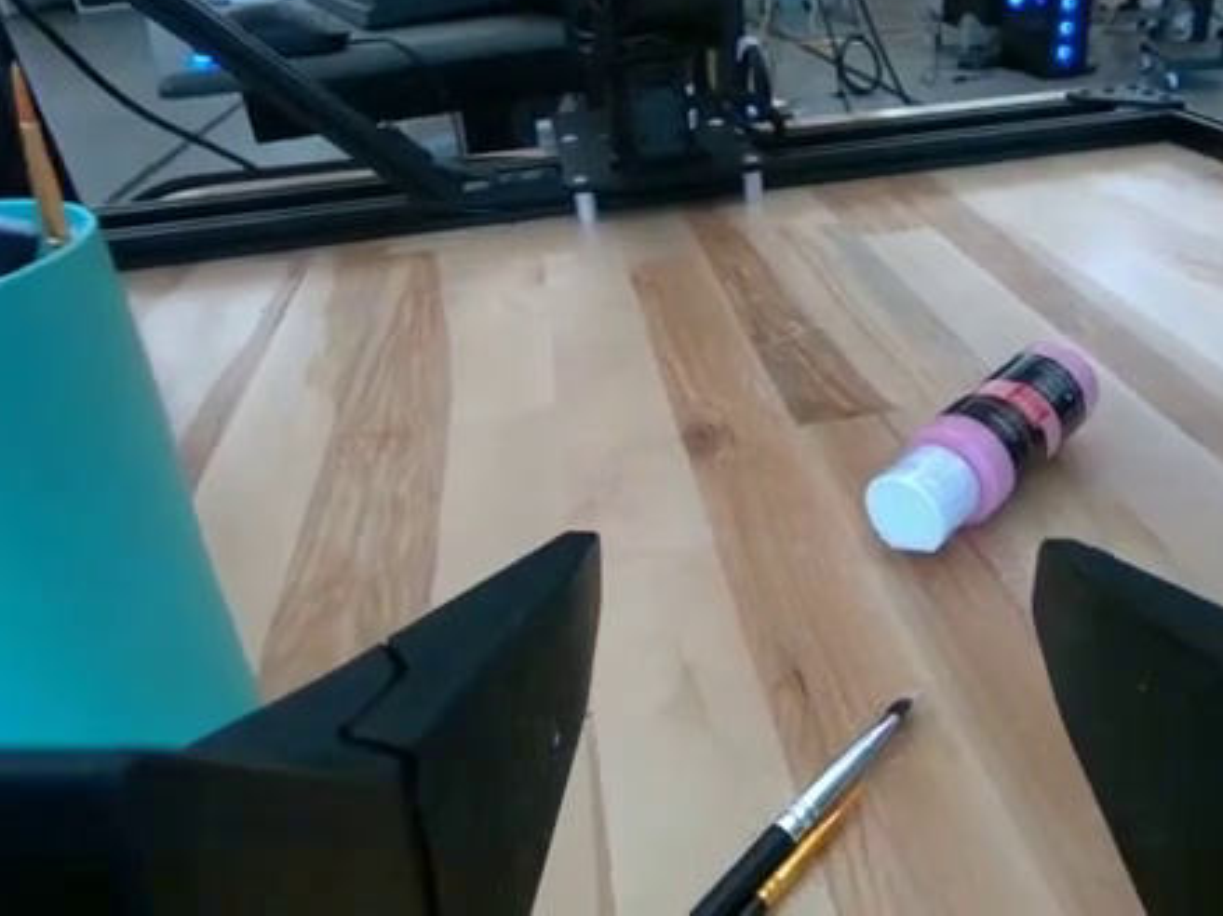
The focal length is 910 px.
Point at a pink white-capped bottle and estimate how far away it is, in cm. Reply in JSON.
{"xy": [1003, 428], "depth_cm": 27.9}
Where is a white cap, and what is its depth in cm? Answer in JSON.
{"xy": [922, 498], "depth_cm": 26.2}
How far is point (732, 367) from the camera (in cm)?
38.8
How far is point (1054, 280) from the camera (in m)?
0.45
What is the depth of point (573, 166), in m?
0.57
